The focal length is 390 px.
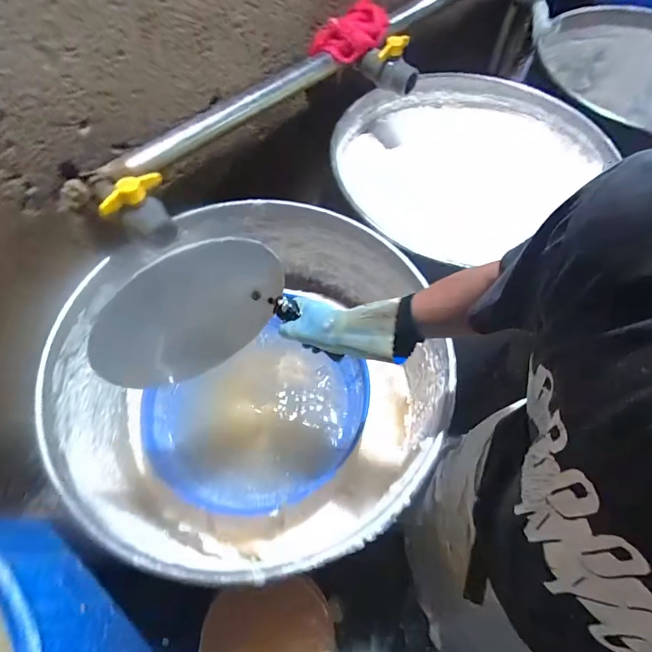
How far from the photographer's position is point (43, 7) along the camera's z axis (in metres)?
0.62

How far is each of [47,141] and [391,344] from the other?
2.445 feet

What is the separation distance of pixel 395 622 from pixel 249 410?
0.81 meters

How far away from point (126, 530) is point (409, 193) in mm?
1454

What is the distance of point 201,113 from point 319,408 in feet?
2.54

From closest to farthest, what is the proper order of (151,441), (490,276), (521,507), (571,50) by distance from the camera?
(521,507) → (490,276) → (151,441) → (571,50)

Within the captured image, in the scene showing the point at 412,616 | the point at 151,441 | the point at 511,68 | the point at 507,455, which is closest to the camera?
the point at 507,455

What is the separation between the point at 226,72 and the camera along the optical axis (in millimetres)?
924

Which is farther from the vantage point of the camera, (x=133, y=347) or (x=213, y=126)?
(x=213, y=126)

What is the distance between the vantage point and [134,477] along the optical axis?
3.011ft

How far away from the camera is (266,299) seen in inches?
28.41

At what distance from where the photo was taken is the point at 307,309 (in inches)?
26.54

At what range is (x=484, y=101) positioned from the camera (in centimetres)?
130.3

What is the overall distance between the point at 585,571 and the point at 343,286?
93.3 centimetres

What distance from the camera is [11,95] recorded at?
2.161 feet

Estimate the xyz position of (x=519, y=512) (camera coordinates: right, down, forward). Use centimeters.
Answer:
(17.7, 17.0, 36.0)

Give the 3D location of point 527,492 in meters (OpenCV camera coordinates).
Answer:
(0.174, 0.144, 0.340)

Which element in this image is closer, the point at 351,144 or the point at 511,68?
the point at 351,144

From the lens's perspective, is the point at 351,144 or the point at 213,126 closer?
the point at 213,126

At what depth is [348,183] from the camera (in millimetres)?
1468

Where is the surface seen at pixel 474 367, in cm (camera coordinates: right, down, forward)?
(27.8, 7.8, 73.6)

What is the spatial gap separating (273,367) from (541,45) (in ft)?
5.25

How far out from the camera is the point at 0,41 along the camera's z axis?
608 mm
